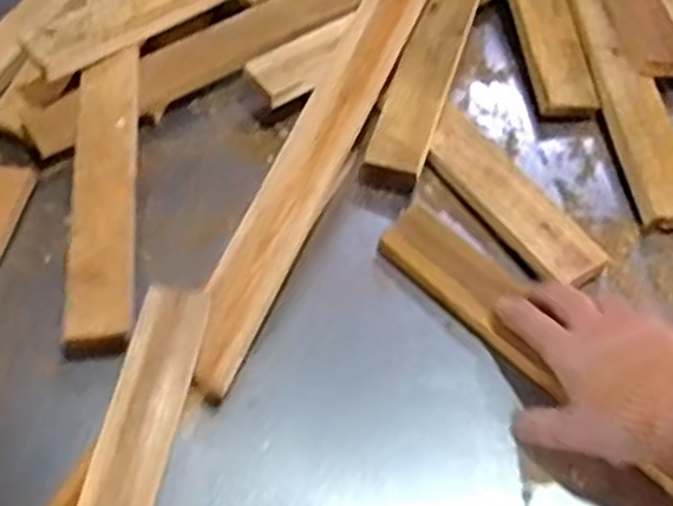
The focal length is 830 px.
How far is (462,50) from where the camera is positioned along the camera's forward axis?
821 mm

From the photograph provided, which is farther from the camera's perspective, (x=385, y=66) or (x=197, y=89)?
(x=197, y=89)

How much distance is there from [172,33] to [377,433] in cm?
46.0

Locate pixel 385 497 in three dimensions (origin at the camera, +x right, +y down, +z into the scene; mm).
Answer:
(36, 180, 606)

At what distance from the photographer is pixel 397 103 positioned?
756mm

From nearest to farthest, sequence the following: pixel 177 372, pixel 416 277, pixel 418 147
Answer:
1. pixel 177 372
2. pixel 416 277
3. pixel 418 147

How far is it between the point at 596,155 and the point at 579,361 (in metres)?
0.265

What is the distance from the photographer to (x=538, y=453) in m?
0.612

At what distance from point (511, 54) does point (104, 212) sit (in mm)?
433

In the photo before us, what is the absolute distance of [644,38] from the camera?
80.8 cm

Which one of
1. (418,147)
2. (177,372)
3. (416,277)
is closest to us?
(177,372)

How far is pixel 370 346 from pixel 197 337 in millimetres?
134

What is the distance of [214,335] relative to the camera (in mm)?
625

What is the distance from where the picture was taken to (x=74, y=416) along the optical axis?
63.8 cm

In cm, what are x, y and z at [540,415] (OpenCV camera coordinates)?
(14.7, 11.7, 59.7)

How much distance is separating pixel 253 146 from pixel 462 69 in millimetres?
228

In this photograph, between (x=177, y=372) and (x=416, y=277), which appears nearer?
(x=177, y=372)

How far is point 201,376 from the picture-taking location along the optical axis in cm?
61.8

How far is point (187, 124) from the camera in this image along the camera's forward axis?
0.806 meters

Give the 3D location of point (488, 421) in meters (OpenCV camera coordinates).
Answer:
(0.114, 0.127, 0.622)

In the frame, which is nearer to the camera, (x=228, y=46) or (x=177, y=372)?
(x=177, y=372)

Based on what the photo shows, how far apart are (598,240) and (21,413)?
496 mm

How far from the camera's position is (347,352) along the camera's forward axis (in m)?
0.646
